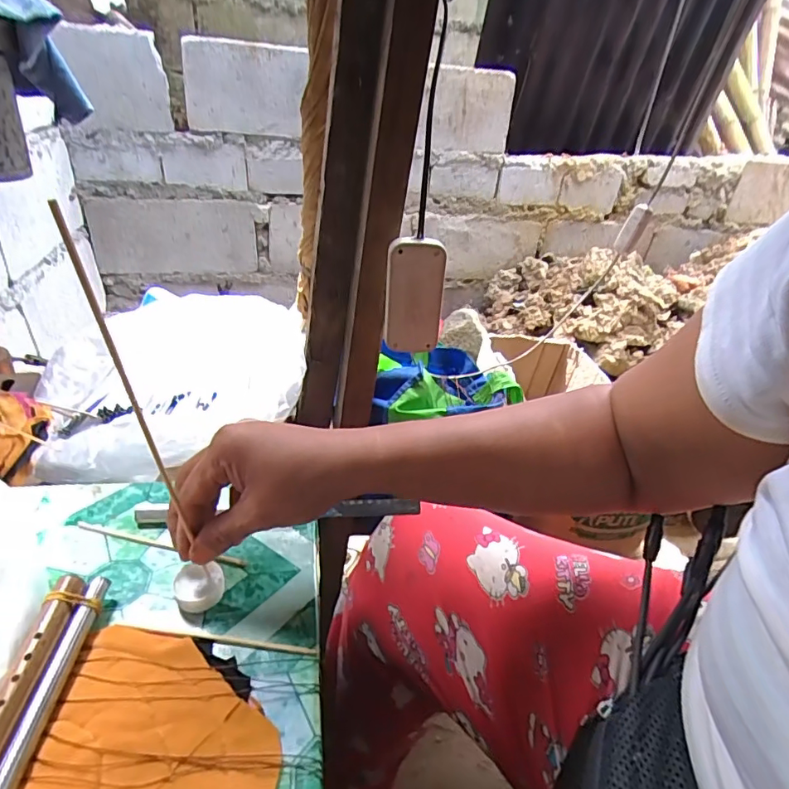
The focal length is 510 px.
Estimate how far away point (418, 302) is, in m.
0.516
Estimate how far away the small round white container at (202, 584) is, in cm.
32.6
